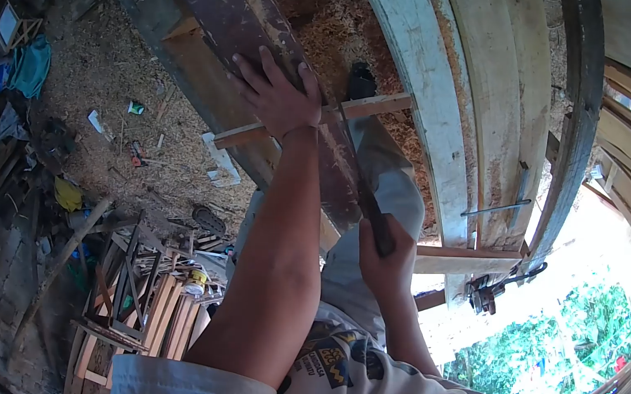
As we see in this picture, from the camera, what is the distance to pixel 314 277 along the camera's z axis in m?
0.24

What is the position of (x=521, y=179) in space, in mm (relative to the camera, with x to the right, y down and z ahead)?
(566, -52, 528)

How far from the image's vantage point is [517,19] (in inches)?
11.17

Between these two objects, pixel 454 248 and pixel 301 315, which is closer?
pixel 301 315

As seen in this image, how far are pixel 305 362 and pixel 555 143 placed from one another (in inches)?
41.97

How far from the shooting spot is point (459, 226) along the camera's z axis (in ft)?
2.31

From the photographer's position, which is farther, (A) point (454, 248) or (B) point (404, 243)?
(A) point (454, 248)

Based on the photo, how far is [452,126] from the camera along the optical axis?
47.3 centimetres

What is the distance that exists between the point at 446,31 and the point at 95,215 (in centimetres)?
219.0

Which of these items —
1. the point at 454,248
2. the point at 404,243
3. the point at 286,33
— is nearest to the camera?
the point at 404,243

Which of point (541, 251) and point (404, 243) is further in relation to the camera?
point (541, 251)

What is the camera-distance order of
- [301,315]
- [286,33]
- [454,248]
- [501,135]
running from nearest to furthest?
[301,315] < [286,33] < [501,135] < [454,248]

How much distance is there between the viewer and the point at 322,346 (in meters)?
0.24

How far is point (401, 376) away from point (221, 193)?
1.39 m

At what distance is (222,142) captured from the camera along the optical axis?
1.525 ft

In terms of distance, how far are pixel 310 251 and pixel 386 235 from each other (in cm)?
12.1

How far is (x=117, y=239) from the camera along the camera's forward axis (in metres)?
1.59

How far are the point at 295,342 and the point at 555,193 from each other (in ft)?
3.23

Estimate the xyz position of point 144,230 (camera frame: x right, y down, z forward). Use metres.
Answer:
(-1.330, 0.250, 1.633)

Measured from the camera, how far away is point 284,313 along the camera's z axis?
0.19 metres

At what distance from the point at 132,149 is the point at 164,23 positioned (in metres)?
1.15

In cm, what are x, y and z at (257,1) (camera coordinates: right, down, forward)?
(-9.6, -31.0, 30.7)

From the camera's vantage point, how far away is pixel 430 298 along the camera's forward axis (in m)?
1.36
